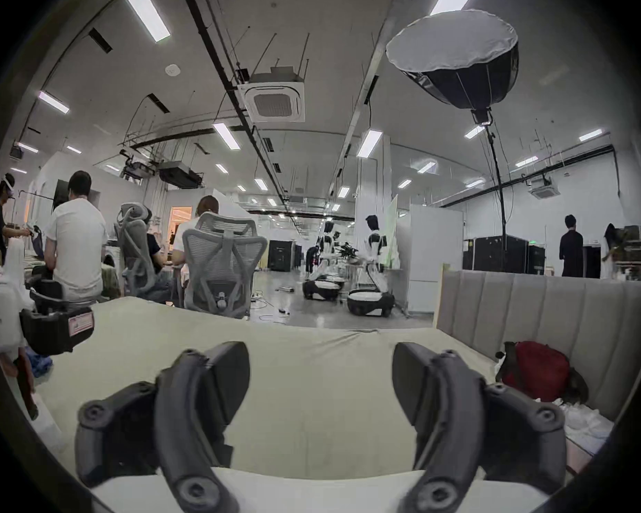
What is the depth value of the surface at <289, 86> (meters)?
2.127
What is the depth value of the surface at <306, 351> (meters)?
0.696
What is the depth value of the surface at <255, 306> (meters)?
2.831
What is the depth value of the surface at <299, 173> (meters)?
7.557
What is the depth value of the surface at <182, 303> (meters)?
1.177
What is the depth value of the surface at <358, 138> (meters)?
5.690
